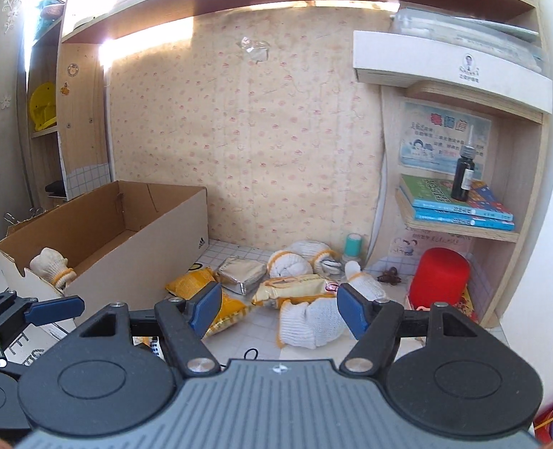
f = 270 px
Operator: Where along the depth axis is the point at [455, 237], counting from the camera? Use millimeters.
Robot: 360mm.
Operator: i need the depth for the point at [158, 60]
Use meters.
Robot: 0.41m.
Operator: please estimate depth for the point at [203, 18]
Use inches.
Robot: 14in.
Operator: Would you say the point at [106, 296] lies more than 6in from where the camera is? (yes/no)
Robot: Yes.
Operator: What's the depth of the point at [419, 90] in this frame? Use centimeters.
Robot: 23cm.
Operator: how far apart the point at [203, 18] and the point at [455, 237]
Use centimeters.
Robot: 56cm.
